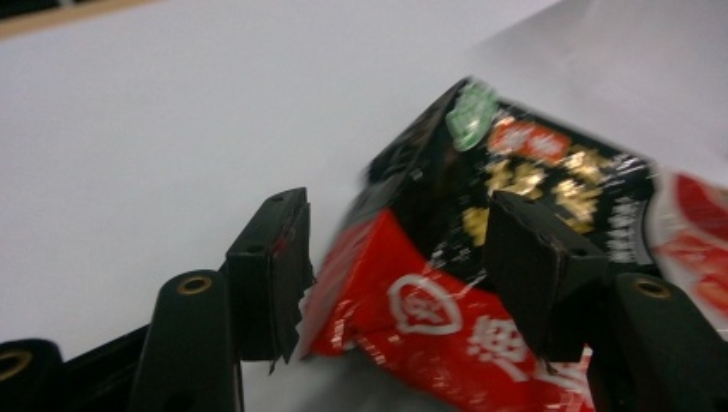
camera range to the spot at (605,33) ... 0.292 m
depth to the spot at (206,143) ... 0.184 m
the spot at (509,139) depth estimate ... 0.170 m
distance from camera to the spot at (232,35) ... 0.242 m
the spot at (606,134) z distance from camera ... 0.218 m
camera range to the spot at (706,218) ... 0.144 m
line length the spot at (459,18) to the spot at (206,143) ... 0.216 m
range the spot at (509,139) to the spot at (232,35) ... 0.187 m
